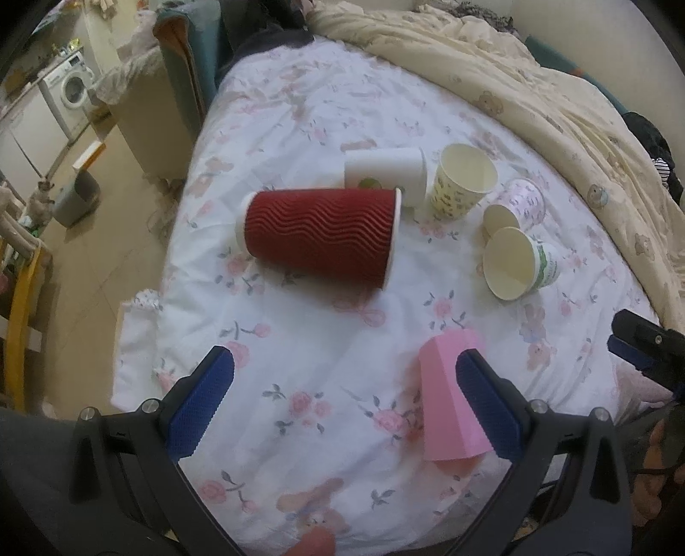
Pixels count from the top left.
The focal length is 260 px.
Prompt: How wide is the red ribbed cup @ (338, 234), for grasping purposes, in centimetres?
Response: 6.8 cm

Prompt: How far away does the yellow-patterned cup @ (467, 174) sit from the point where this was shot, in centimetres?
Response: 23.9 cm

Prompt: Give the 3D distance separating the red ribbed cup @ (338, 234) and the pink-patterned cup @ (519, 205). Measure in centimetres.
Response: 21.2 cm

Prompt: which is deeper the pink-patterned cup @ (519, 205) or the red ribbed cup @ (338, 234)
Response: The pink-patterned cup

